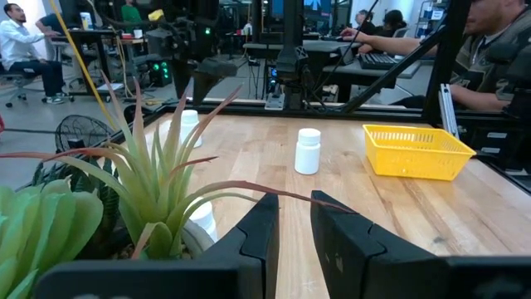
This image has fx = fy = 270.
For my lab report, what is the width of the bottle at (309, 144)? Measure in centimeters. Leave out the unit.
3.8
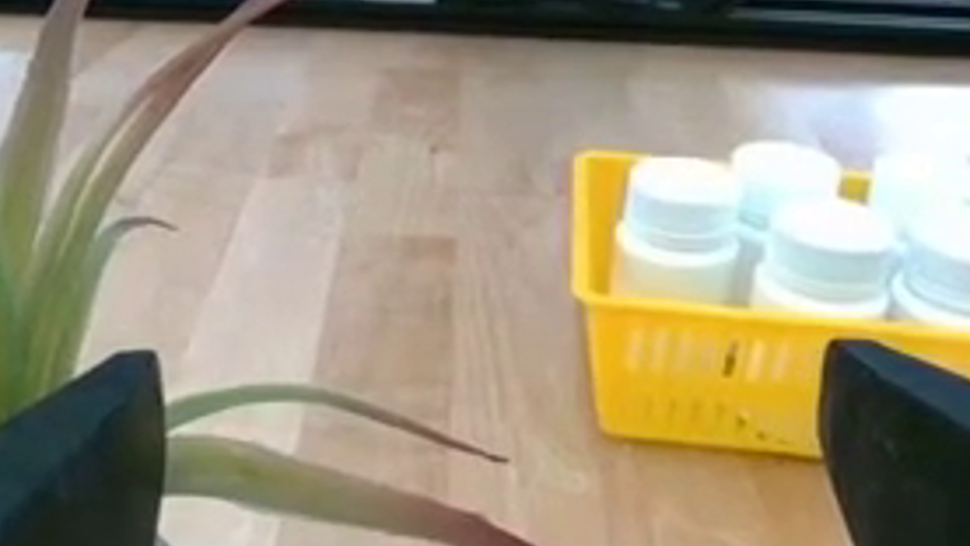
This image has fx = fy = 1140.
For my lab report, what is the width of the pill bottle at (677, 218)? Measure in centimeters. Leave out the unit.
3.4
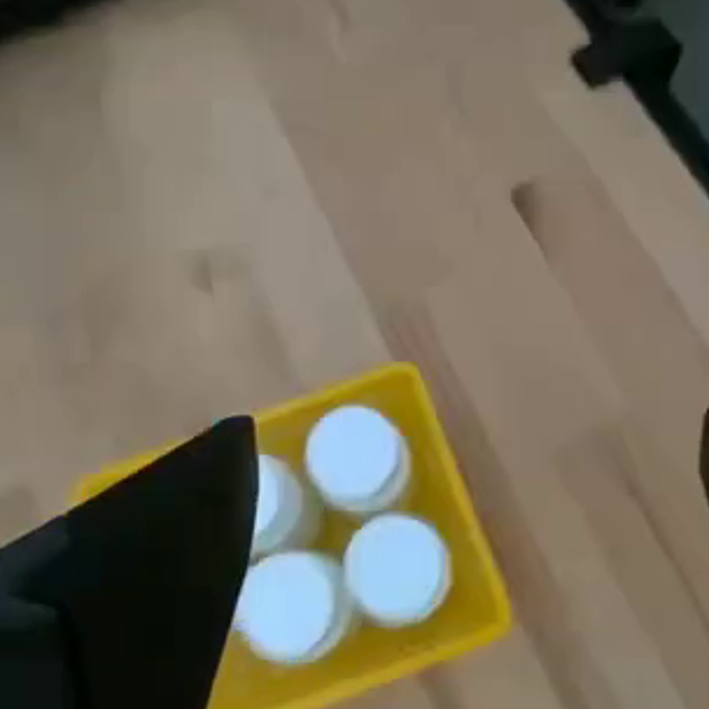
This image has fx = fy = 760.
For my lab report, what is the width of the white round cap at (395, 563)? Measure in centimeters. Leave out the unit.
3.8
